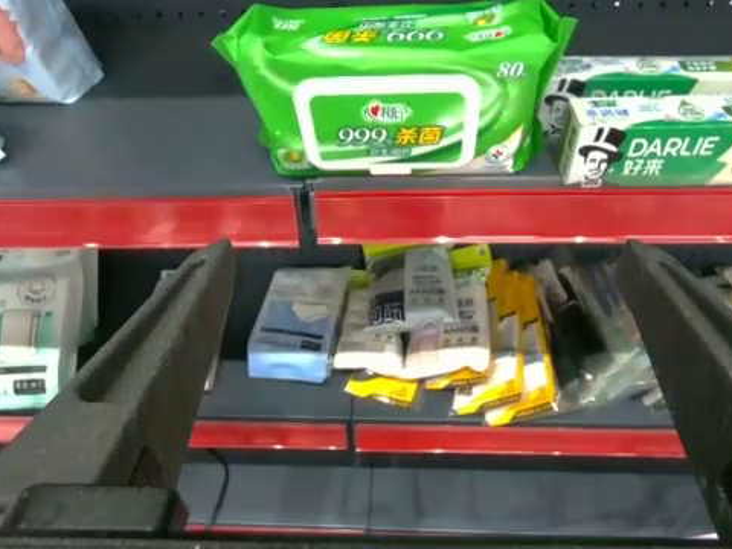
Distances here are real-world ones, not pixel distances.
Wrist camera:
The direct distance between the point at (499,339) and the point at (404,394) works out to 15.3 cm.
The scene depth at the point at (407,34) is 31.6 cm.
When the point at (491,339) and the point at (192,241) are compared by camera distance, the farther is the point at (491,339).
